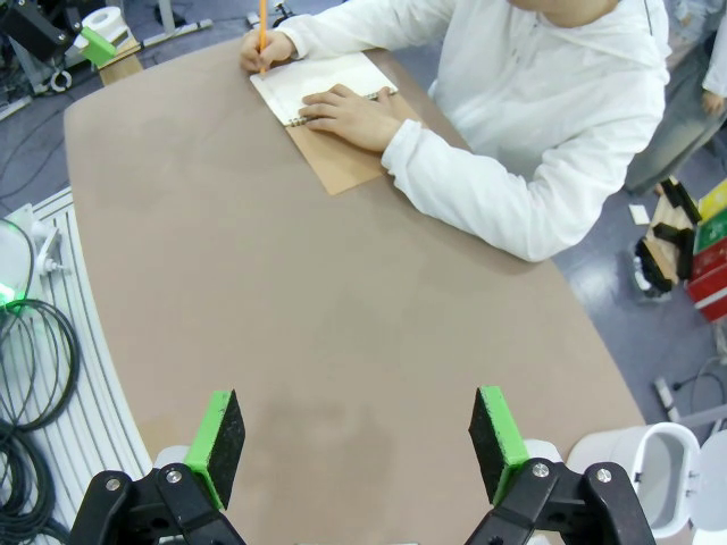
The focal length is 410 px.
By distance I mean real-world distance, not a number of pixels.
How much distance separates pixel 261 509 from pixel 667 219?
242.9cm

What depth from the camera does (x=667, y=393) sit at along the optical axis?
4.839 feet

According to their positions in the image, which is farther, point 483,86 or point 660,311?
point 660,311

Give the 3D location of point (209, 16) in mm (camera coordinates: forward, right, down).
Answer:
(1972, -914, -1575)

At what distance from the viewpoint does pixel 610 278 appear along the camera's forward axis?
1.677 meters

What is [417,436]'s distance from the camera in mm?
451

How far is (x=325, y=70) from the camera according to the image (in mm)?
643

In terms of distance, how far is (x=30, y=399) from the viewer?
504mm

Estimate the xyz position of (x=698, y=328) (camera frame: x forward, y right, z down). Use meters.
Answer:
(1.678, 1.786, 0.251)

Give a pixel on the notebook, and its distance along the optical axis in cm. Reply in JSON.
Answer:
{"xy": [324, 83], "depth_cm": 62.8}

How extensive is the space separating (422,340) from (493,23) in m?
0.502

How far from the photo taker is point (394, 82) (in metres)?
0.662

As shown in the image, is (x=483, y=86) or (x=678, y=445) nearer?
(x=678, y=445)

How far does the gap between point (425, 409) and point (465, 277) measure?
182mm

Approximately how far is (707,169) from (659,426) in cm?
311.0

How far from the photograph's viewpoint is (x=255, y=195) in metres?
0.536

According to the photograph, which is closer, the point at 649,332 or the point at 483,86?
the point at 483,86

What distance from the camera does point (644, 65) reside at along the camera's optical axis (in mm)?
395
